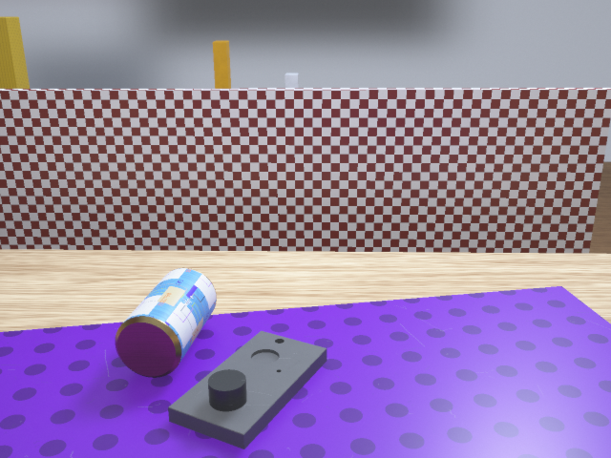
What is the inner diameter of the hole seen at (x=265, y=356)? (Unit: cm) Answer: 2.8
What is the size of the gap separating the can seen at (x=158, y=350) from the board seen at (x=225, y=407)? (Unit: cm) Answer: 3.1
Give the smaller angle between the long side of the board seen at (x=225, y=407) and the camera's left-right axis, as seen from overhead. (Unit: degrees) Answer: 62
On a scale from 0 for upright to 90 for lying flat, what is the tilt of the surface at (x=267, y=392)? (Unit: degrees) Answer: 90
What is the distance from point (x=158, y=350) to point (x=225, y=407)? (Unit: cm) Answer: 9.9
